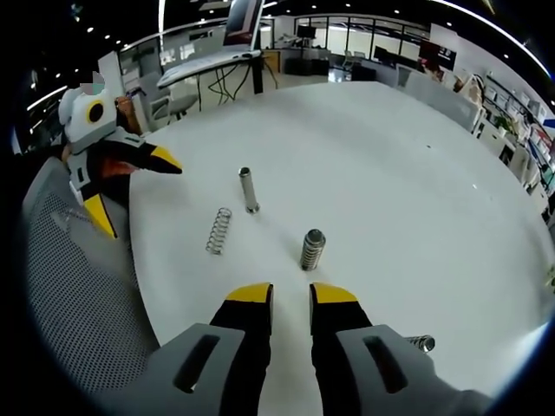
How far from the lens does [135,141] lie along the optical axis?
6.66 inches

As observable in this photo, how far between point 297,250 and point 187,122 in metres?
0.43

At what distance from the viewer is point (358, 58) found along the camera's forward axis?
3241 millimetres

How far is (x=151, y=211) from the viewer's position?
0.21 meters

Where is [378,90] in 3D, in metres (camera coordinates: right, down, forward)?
(0.431, -0.527, 0.646)

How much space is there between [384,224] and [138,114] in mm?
2148

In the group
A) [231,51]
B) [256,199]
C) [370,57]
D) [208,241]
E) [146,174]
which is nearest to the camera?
[208,241]

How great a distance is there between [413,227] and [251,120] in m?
0.37

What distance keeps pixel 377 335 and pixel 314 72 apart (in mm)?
4862

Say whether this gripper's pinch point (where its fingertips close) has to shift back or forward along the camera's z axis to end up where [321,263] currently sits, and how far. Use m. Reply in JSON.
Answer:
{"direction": "forward", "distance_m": 0.044}

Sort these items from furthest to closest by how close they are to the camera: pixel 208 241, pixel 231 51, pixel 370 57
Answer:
1. pixel 370 57
2. pixel 231 51
3. pixel 208 241

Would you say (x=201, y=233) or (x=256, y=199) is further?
(x=256, y=199)

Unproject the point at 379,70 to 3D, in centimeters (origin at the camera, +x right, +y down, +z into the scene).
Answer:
(213.6, -303.6, 291.5)

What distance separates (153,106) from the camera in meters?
1.42

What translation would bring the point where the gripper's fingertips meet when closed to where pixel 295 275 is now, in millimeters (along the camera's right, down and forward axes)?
(6, 4, 37)

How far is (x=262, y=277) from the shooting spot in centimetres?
16.1

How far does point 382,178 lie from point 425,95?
904 millimetres

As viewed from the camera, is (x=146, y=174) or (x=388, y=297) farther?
(x=146, y=174)

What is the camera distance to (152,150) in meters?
0.18

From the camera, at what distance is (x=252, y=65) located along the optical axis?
0.50m

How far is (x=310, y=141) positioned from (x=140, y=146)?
0.886ft

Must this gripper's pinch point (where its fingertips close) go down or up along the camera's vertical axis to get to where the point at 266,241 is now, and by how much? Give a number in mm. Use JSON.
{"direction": "up", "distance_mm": 24}

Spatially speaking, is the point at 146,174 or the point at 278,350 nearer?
the point at 278,350

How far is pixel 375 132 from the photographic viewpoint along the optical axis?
348mm

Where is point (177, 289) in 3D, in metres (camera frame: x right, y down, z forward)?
(-0.108, 0.085, 0.147)

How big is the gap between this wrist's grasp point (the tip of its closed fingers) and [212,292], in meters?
0.08

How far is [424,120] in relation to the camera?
45.6cm
